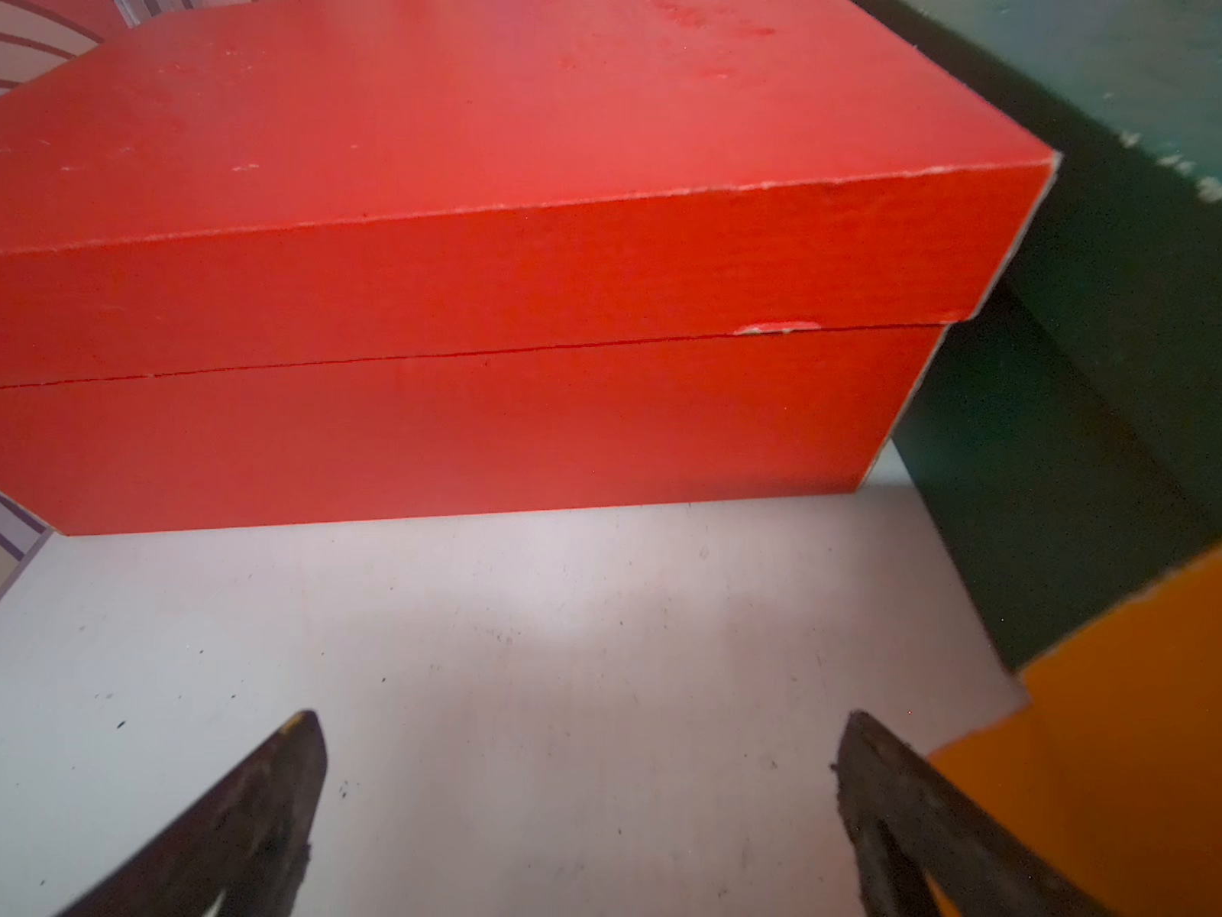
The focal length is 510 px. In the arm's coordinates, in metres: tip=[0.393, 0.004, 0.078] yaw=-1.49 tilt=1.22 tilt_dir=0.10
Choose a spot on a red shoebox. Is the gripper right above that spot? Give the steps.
Red shoebox: pixel (334, 259)
Where the gripper would land: (586, 816)
Offset right in the picture ~ -0.055 m
Offset up in the picture ~ 0.088 m
Picture right, in the arm's axes = (cos(yaw), sin(yaw)) = (cos(-1.49), sin(-1.49)) = (0.081, -0.997)
Picture up, in the arm's axes = (-sin(yaw), cos(yaw)) = (0.997, 0.081)
Move = offset right * picture right + offset up * picture up = -0.055 * (0.081, -0.997) + 0.088 * (0.997, 0.081) = (0.083, 0.062) m
Goal = tip + move = (0.393, 0.004) + (0.083, 0.062) = (0.476, 0.066) m
Distance to move = sqrt(0.083**2 + 0.062**2) = 0.104 m
Lined up (within 0.02 m)? 0.104 >= 0.02, so no
